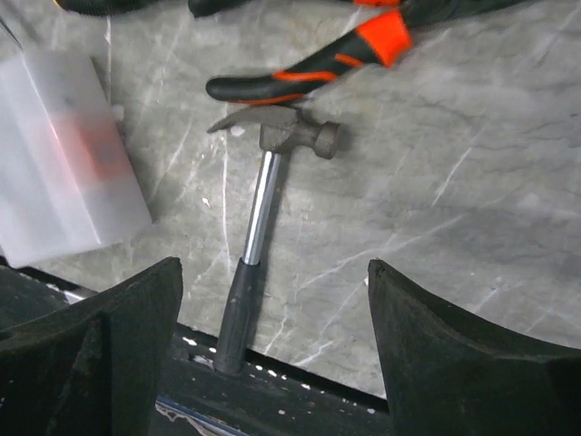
Q: Which of the hammer and the small translucent case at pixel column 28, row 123 sits nearer to my fingertips?
A: The hammer.
